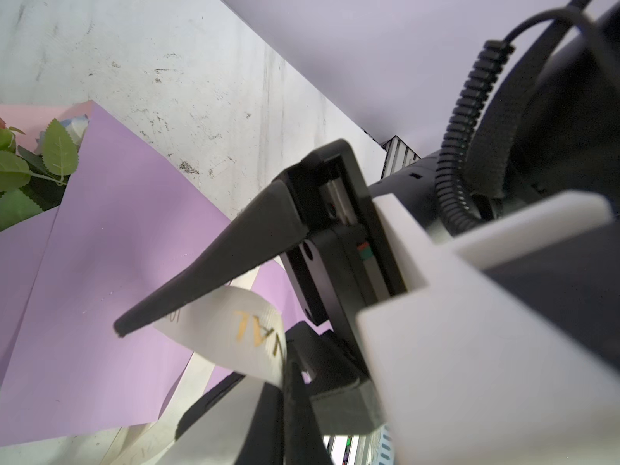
farther object (the spot at pixel <229, 189> | the bouquet at <102, 241>):
spot at pixel <229, 189>
depth at the cream ribbon at <243, 334> (centimetres):
9.0
farther from viewpoint the spot at pixel <64, 58> vs the spot at pixel <247, 250>:
spot at pixel <64, 58>
the spot at pixel <524, 70> z distance from camera (centimetres):
10.0
nearer the camera, the spot at pixel <510, 106> or the spot at pixel <322, 337>:
spot at pixel <510, 106>
direct distance the cream ribbon at <243, 334>–the spot at pixel <247, 250> (centimetres):
2.8
